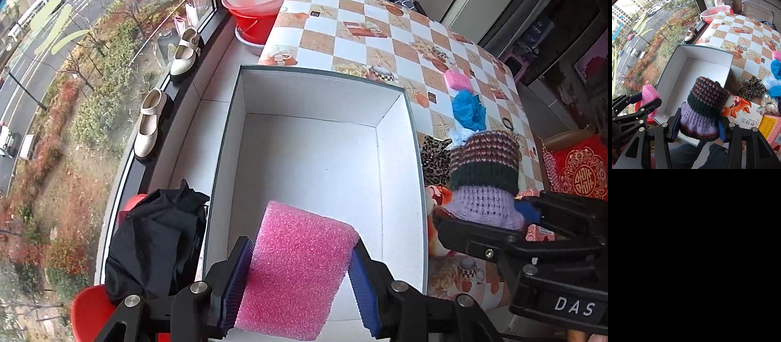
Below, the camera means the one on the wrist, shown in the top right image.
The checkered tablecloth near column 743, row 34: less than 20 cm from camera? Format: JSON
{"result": false}

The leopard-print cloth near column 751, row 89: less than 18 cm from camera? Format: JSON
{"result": false}

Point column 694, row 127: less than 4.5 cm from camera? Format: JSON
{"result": false}

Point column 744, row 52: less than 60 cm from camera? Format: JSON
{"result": true}

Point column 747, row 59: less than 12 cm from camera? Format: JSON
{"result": false}

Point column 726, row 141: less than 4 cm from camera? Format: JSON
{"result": false}

